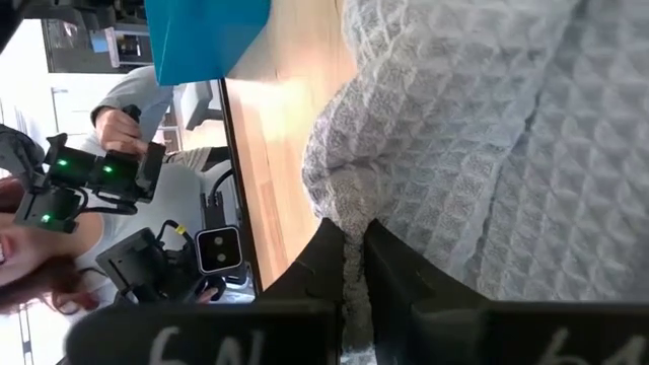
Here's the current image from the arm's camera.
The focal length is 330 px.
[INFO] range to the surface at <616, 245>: 0.083 m
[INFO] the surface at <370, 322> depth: 0.089 m
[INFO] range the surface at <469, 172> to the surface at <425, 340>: 0.057 m
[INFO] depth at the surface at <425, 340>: 0.056 m
